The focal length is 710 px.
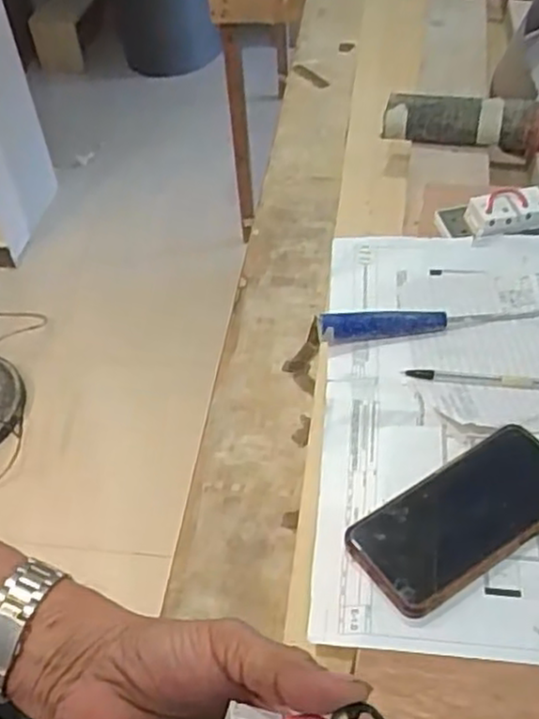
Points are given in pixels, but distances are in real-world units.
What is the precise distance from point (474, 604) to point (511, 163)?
66.7 centimetres

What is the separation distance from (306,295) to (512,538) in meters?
0.409

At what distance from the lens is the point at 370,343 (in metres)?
0.633

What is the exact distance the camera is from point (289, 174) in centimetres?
99.7

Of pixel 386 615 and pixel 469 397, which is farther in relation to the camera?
pixel 469 397

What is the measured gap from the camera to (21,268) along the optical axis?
2397mm

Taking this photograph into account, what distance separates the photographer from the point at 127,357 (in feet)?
7.260

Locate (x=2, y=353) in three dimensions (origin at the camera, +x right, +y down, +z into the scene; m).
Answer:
(-0.824, -0.015, 2.179)

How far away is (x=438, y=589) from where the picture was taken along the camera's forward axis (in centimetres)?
45.2

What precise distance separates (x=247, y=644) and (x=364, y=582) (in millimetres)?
189

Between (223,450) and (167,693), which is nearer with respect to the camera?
(167,693)

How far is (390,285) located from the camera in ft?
2.278

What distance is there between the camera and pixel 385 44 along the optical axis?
4.303ft

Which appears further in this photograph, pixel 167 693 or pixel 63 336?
pixel 63 336

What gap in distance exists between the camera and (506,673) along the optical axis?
0.420m

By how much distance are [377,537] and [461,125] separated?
632 mm

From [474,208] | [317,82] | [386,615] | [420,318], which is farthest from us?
[317,82]

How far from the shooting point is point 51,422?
6.938ft

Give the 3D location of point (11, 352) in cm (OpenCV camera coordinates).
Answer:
(-79.9, -1.8, 219.1)

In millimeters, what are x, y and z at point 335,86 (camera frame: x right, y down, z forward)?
(107, -441, 1210)

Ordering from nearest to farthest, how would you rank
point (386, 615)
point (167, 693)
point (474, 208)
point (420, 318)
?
point (167, 693), point (386, 615), point (420, 318), point (474, 208)

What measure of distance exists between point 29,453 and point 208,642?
74.23 inches

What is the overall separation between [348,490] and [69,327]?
6.131 ft
